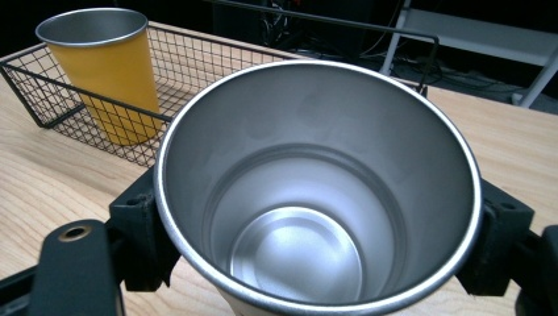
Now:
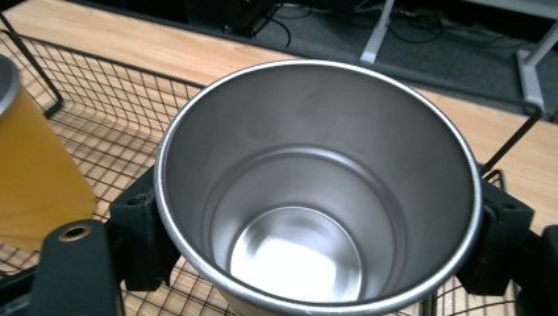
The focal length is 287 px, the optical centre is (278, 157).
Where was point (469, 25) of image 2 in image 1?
[466, 72]
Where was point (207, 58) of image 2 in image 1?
[239, 54]
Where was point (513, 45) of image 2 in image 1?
[508, 90]
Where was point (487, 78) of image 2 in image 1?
hidden
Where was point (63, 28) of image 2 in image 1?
hidden
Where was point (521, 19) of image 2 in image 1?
[513, 67]
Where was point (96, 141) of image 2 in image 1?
[160, 95]
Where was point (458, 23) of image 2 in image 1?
[456, 69]
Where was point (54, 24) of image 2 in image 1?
hidden
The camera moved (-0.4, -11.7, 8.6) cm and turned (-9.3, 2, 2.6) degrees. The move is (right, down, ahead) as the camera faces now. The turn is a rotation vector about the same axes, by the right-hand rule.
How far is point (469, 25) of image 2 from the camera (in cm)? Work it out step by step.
Same point in image 1: (466, 72)
Lens distortion: small
Corrected for the turn = (466, 72) rotated by (9.3, -2, -2.6) degrees = (459, 12)
Shift in y = 12 - 25 = -13 px
Pixels from centre = 12 - 157 = -145 px
Depth = (focal length * move down - pixels from centre * move ahead) / shift = (287 * (-11.7) - (-145) * 8.6) / (-13) = (-3357.9 - (-1247)) / (-13) = -2110.9 / (-13) = 162.4 cm
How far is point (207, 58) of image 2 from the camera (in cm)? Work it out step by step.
Same point in image 1: (239, 54)
Lens distortion: small
Corrected for the turn = (239, 54) rotated by (9.3, -2, -2.6) degrees = (219, -1)
Shift in y = -1 - 58 = -59 px
Pixels from centre = -1 - 157 = -158 px
Depth = (focal length * move down - pixels from centre * move ahead) / shift = (287 * (-11.7) - (-158) * 8.6) / (-59) = (-3357.9 - (-1358.8)) / (-59) = -1999.1 / (-59) = 33.9 cm
